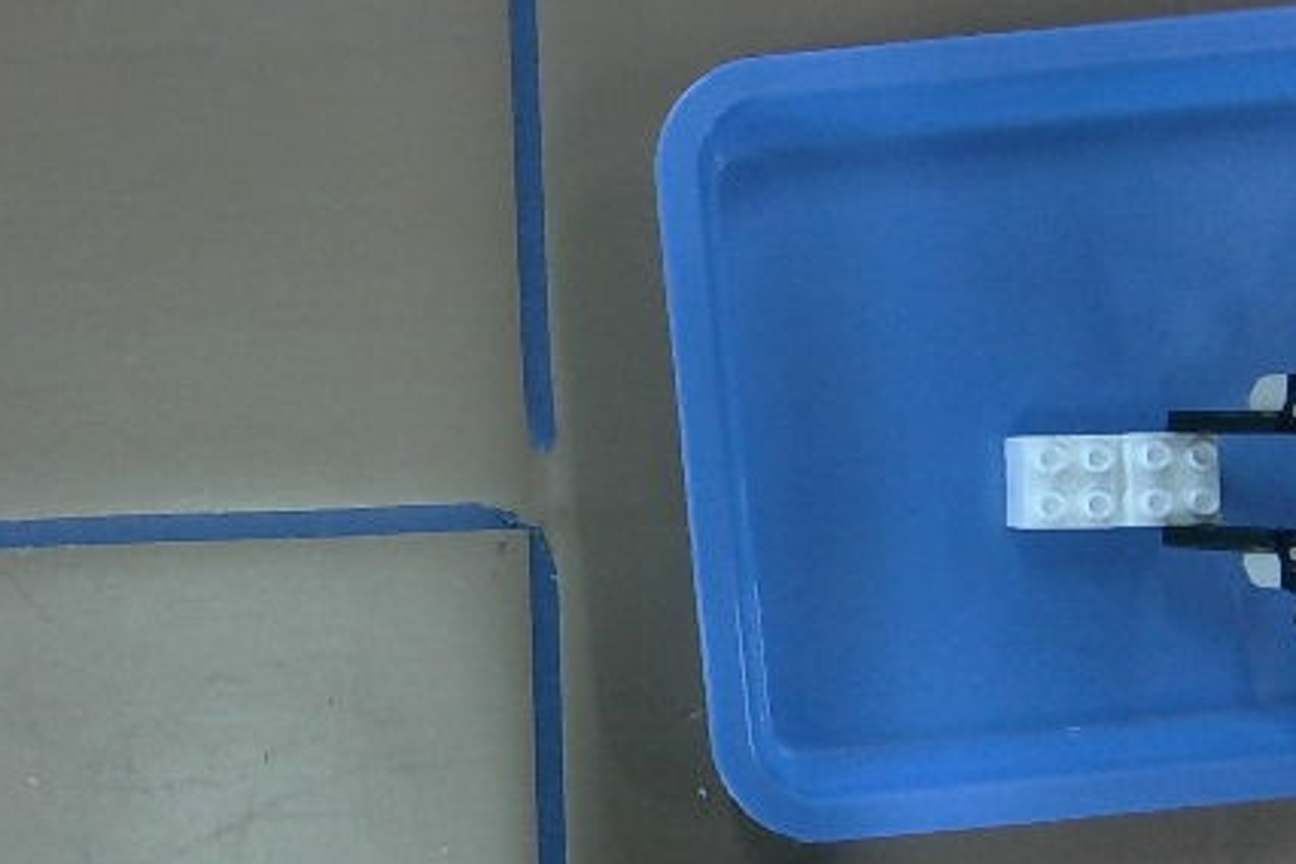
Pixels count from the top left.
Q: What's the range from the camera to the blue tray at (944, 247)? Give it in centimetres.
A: About 50.6 centimetres.
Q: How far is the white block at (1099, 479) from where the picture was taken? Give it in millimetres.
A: The depth is 486 millimetres.
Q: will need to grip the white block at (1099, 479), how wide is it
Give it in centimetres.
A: Maybe 3.1 centimetres.
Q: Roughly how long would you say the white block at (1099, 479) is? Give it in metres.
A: I'd say 0.071 metres.
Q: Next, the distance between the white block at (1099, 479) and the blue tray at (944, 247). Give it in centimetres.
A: It comes to 9.8 centimetres.
